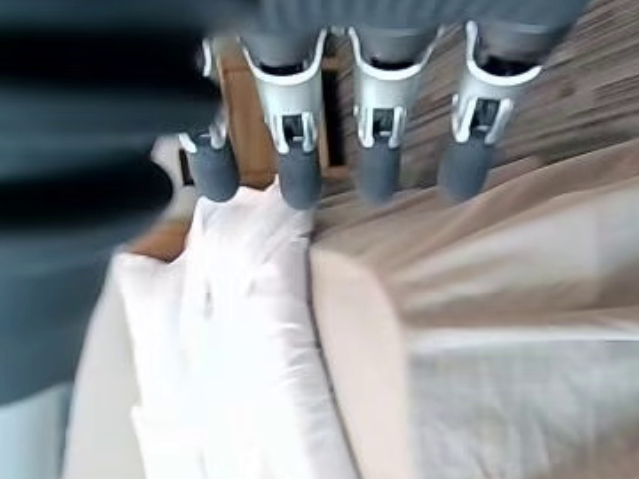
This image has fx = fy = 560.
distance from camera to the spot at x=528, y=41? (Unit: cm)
Approximately 11.3 centimeters.

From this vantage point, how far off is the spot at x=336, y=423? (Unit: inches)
19.2 inches from the camera.

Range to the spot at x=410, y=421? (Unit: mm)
Close to 403 millimeters.

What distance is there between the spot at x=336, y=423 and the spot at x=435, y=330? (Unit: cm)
roughly 13.8 centimeters

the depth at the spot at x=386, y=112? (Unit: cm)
About 14.8 centimeters.

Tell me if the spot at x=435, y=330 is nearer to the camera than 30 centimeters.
no

